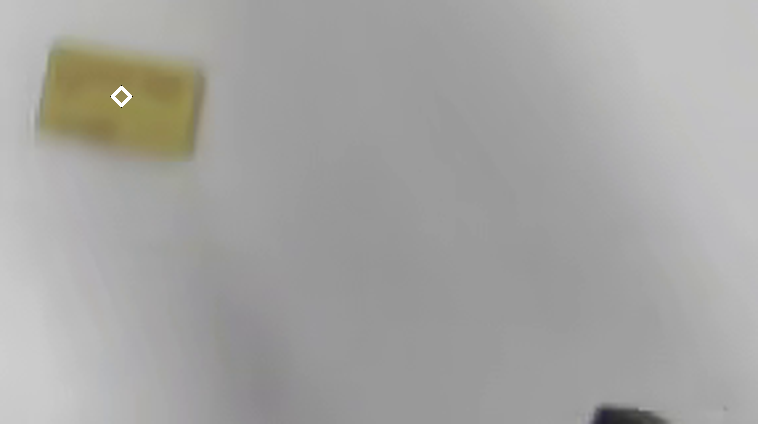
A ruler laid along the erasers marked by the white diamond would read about 3.3 centimetres.
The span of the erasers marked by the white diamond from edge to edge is 2.1 centimetres.
